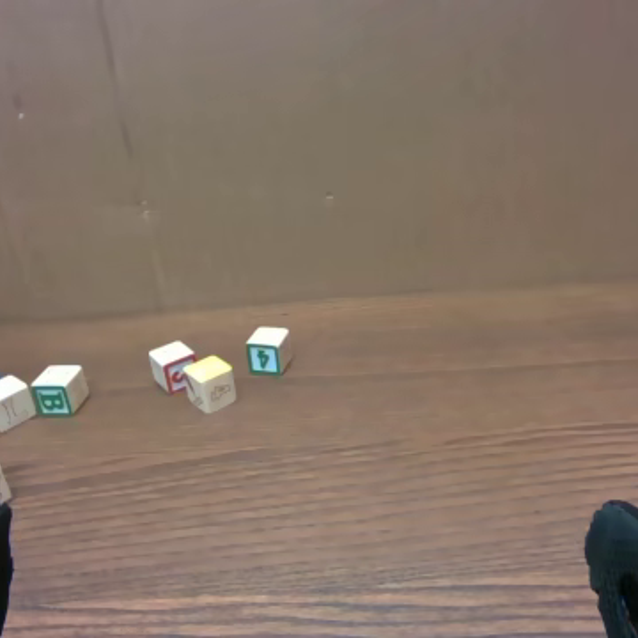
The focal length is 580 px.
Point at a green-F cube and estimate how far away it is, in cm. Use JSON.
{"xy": [270, 342], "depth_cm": 48.4}
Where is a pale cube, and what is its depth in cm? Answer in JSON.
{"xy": [6, 396], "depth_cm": 44.6}
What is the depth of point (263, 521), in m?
0.34
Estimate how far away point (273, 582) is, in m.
0.30
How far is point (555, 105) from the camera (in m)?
0.56
